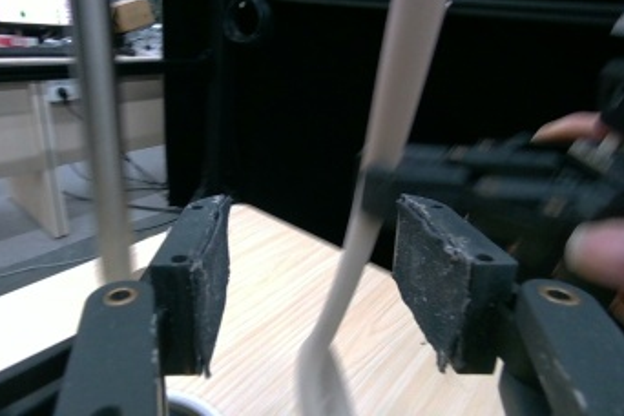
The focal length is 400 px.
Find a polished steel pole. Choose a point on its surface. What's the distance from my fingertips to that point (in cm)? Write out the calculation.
Where the fingertips would meet: pixel (314, 223), depth ≈ 11.4 cm
Polished steel pole: pixel (108, 146), depth ≈ 17.5 cm
Forward = object depth − fingertip depth = 17.5 − 11.4 = 6.1 cm
Right of the fingertips ≈ -8.6 cm
Down from the fingertips ≈ -3.0 cm
Straight-line distance = √(forward² + right² + down²) = √(6.1² + (-8.6)² + (-3.0)²) = 11.0 cm
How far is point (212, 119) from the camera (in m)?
1.394
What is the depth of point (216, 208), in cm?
9.5
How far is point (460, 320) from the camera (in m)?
0.075
